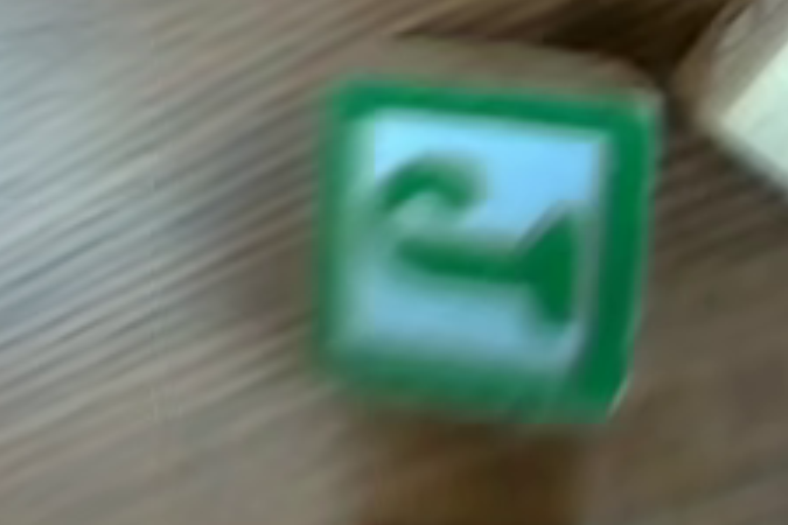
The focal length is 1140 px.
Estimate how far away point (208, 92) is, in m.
0.14
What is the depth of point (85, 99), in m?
0.14
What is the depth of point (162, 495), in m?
0.15
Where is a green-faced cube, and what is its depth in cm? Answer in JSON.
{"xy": [495, 138], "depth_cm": 10.1}
